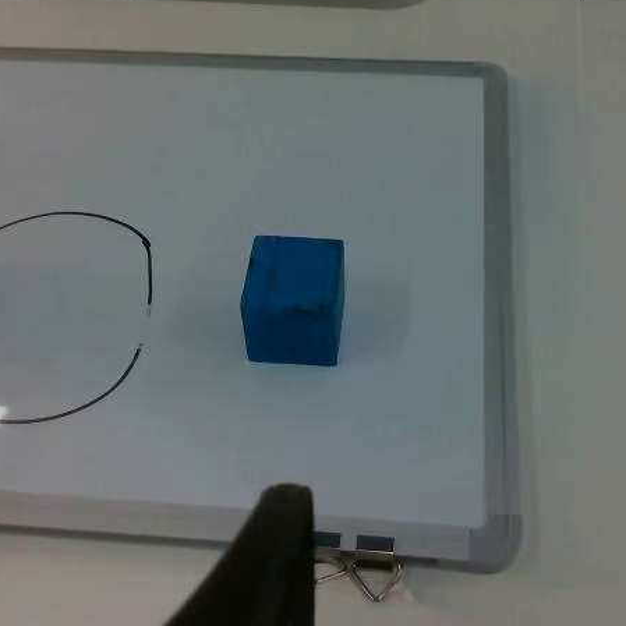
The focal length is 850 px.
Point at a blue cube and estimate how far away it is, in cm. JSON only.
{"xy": [293, 290], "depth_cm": 42.3}
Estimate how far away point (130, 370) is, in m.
0.46
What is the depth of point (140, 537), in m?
0.40
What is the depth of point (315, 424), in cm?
43.2
